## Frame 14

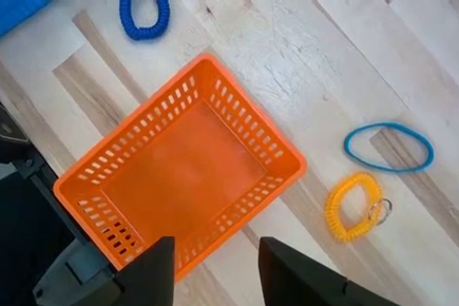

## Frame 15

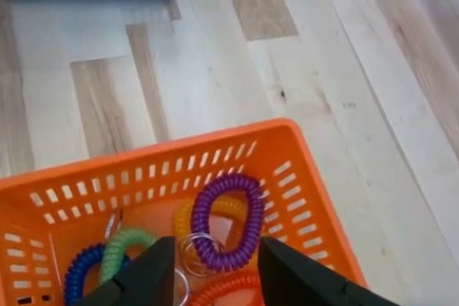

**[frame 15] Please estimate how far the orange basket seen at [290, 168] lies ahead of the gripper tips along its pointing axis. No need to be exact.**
Something like 0.08 m.

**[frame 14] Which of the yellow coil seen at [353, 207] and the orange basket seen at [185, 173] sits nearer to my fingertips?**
Closer one's the orange basket.

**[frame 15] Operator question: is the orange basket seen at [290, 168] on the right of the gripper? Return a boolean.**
True

